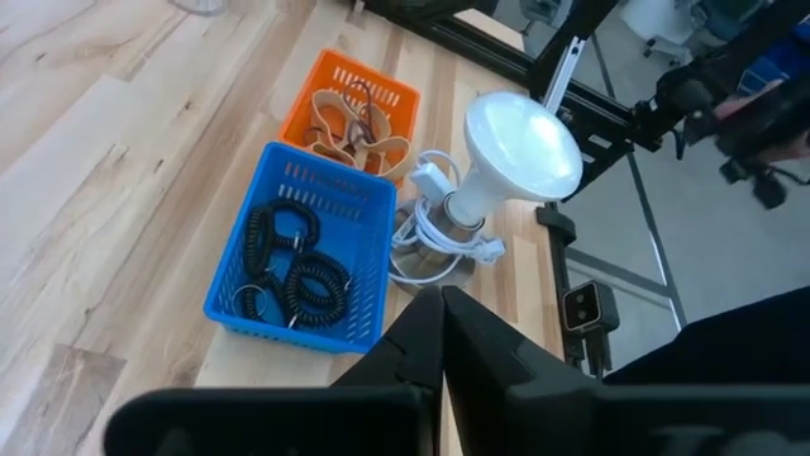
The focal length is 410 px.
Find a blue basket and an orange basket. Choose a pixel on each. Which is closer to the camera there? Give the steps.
Blue basket: pixel (349, 196), depth: about 36.9 cm
Orange basket: pixel (338, 70), depth: about 44.1 cm
Compare the depths: 36.9 < 44.1
Answer: blue basket
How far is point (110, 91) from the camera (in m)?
0.36
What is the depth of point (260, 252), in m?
0.33
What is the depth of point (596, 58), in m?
3.39
